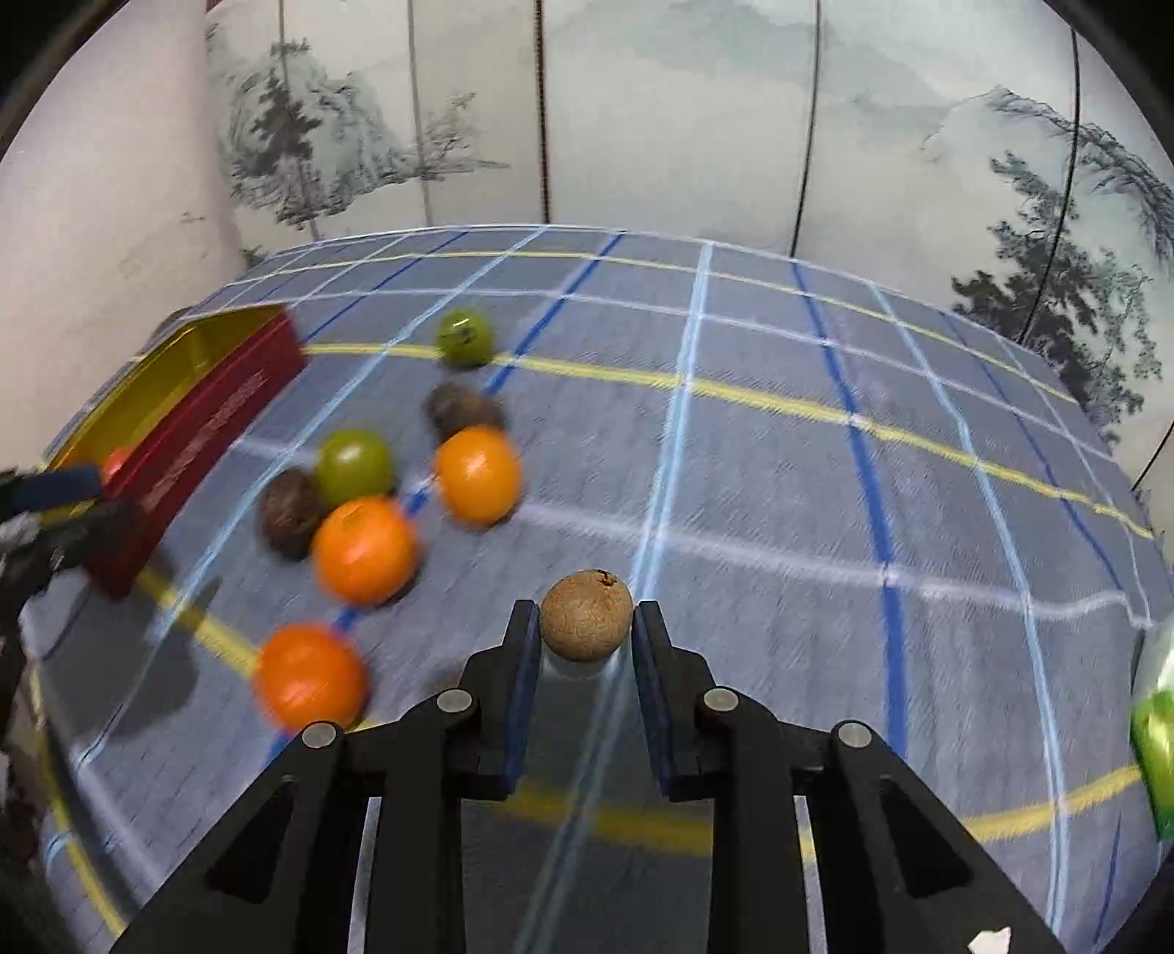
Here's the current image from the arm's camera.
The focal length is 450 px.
Panning which way, right or left, would be sensible if you want the green tomato @ (356, 465) centred in the shot?
Left.
Which way would you flick the green tomato @ (356, 465), left or right from the camera's view, to widen its gap to the small brown fruit @ (585, 614)?
Left.
Which direction should the green tomato @ (356, 465) be pushed, away from the camera or toward the camera, so it ends up the same distance from the lens as the small brown fruit @ (585, 614)?
Toward the camera.
